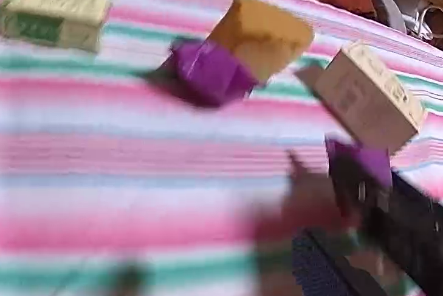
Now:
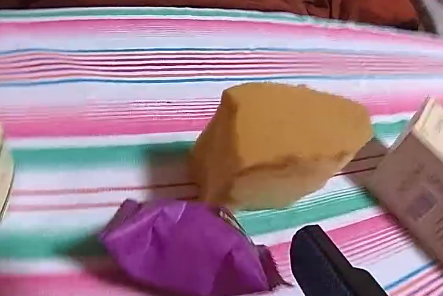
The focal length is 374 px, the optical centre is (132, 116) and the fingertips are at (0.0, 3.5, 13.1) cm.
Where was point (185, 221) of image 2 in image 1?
[216, 49]
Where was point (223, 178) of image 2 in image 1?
[229, 45]
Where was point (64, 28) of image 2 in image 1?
out of view
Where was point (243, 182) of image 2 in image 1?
[240, 50]
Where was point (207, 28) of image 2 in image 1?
out of view
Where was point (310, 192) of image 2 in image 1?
[276, 72]
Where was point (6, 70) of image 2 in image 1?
out of view
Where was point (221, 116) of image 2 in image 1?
[230, 12]
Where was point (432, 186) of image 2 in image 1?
[355, 87]
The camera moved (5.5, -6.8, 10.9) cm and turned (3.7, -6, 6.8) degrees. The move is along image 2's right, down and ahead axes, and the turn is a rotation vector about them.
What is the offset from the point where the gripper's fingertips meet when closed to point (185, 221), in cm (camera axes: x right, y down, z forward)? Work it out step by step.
Match in image 1: (216, 49)
Lens distortion: small
With the camera's turn undone = (216, 49) rotated by (-3.7, 6, -6.8) degrees = (250, 60)
Parallax in y = 60 − 221 = -161 px
Pixels from centre = 60 − 116 = -56 px
Depth = (focal length × move down − pixels from centre × move ahead) ÷ parallax = (374 × (-6.8) − (-56) × 10.9) ÷ (-161) = (-2543.2 − (-610.4)) ÷ (-161) = -1932.8 ÷ (-161) = 12.0 cm
Right of the camera = (x − centre x) × depth ÷ focal length = (185 − 132) × 12.0 ÷ 374 = 1.7 cm
Down from the camera = (y − centre y) × depth ÷ focal length = (221 − 116) × 12.0 ÷ 374 = 3.4 cm
From the fingertips = (right, down, depth) − fingertips = (1.7, 3.4, 12.0) − (0.0, 3.5, 13.1) = (1.7, -0.1, -1.1) cm
Would closing now pinch that exact spot? yes
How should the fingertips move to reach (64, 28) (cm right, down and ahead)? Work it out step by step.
Match in image 1: out of view, so can't triangulate
Estimated depth ≈ 25.1 cm
Right of the camera ≈ -4.7 cm
Down from the camera ≈ -6.1 cm
From the fingertips = (right, down, depth) − fingertips = (-4.7, -6.1, 25.1) − (0.0, 3.5, 13.1) = (-4.7, -9.6, 12.0) cm
Would closing now pinch that exact spot? no
